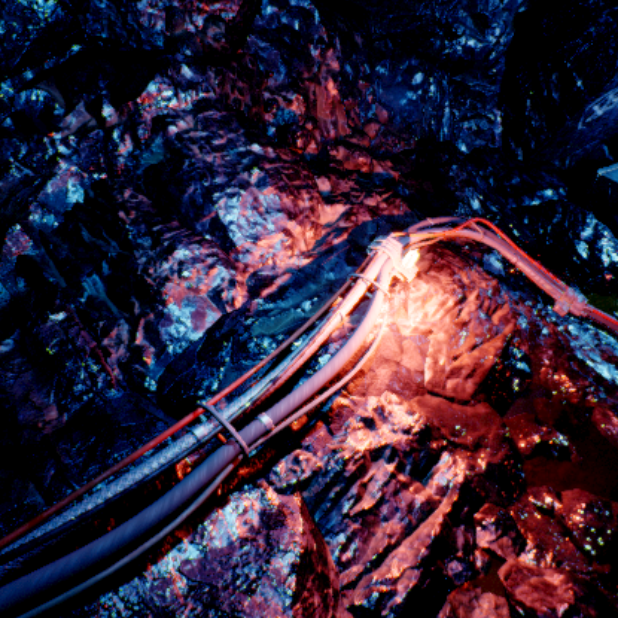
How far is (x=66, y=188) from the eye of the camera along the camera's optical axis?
2909 millimetres

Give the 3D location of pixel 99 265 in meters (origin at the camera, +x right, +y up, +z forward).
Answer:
(-1.19, 0.26, 2.78)

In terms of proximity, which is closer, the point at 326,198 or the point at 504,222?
the point at 326,198

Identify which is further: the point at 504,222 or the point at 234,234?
the point at 504,222

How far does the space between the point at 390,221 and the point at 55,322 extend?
255 cm

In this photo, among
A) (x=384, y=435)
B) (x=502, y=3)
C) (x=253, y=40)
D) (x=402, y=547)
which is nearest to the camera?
(x=402, y=547)

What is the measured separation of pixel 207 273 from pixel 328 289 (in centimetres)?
78

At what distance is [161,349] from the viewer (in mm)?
2640

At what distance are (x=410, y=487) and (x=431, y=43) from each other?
415 cm

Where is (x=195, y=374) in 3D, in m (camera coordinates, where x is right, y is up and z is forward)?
(-0.58, -0.32, 2.58)

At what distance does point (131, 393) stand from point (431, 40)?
4254 mm

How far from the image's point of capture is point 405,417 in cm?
274

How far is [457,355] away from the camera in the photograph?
3.27 metres

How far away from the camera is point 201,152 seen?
3.09 metres

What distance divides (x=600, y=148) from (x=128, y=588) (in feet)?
27.0

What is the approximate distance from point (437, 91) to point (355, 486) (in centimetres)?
405

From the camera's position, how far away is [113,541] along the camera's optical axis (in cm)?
177

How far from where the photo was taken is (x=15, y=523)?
6.00 ft

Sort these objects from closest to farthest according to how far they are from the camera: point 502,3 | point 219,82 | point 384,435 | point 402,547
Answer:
point 402,547
point 384,435
point 219,82
point 502,3

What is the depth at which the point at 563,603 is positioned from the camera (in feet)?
7.00

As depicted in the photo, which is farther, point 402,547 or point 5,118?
point 5,118

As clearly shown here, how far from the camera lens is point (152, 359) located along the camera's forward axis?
102 inches

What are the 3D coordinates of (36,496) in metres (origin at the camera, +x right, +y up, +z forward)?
(-0.99, -0.67, 1.92)
